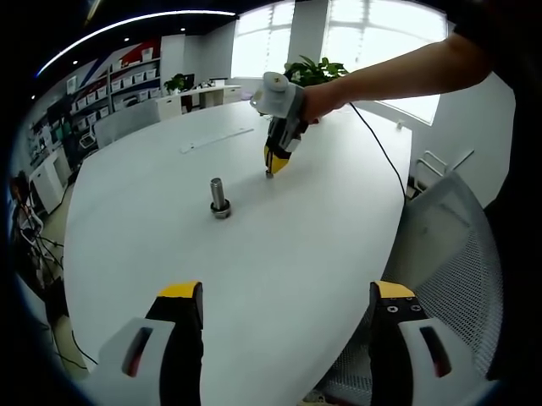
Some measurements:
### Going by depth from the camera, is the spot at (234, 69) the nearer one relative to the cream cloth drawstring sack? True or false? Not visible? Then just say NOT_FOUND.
NOT_FOUND

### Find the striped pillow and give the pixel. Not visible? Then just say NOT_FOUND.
NOT_FOUND

